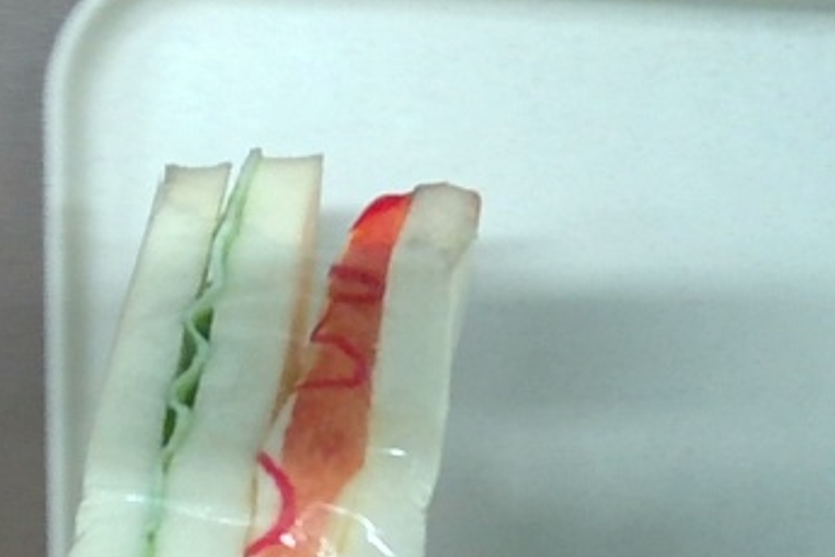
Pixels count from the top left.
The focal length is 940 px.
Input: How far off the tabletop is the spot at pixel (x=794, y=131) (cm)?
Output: 0.0
